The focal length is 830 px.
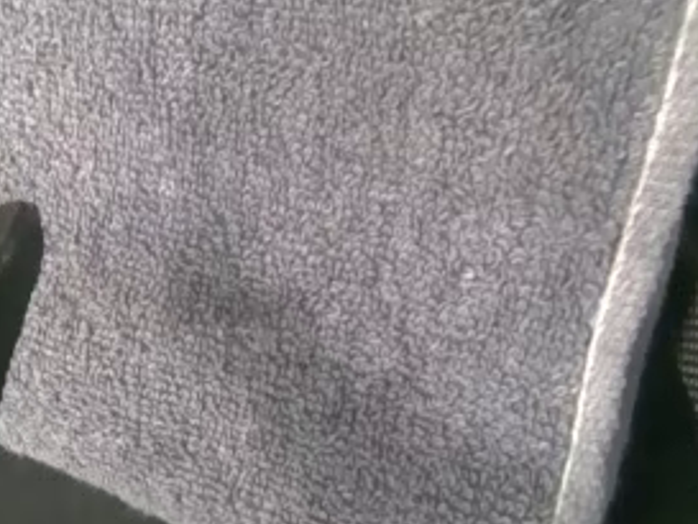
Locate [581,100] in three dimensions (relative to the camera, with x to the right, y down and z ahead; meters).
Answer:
(0.032, -0.022, 0.119)

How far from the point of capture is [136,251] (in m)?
0.155

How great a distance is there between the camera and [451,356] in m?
0.135

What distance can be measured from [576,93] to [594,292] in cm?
2.9

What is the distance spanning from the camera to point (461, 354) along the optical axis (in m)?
0.135

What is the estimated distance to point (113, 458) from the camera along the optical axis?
0.555 feet

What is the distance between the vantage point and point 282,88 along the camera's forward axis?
0.443 feet

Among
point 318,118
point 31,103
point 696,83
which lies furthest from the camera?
point 31,103

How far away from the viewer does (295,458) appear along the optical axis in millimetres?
152

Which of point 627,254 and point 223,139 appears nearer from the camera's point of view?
point 627,254

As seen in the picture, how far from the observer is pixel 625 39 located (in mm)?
115

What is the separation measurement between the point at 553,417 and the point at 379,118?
0.054m

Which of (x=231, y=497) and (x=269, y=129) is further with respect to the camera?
(x=231, y=497)

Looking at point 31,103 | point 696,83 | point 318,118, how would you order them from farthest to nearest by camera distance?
point 31,103
point 318,118
point 696,83

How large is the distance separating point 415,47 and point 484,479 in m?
0.070

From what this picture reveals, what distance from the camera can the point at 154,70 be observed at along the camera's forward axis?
0.472 ft

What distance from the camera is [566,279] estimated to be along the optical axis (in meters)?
0.125

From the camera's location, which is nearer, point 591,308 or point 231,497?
point 591,308

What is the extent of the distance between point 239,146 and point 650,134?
6.4 cm

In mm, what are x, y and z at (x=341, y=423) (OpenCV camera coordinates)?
(-2, 28, 146)

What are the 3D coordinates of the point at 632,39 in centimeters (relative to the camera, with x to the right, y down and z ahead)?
(3.7, -3.0, 11.4)

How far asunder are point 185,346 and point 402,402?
4.3 centimetres

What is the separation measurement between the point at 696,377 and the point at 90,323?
110mm
